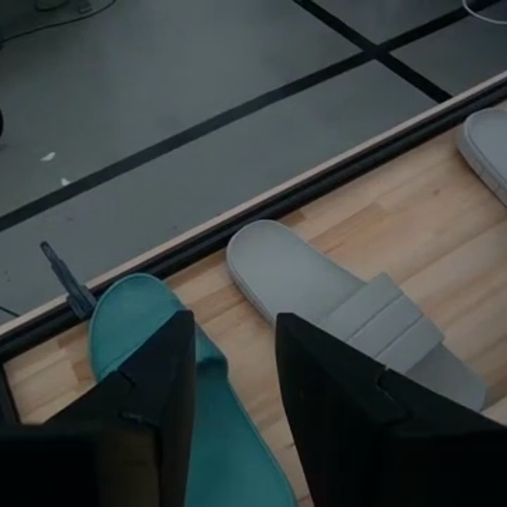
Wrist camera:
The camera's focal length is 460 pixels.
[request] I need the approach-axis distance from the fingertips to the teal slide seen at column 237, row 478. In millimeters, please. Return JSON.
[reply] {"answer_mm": 174}
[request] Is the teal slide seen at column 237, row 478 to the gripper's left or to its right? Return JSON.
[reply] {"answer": "right"}
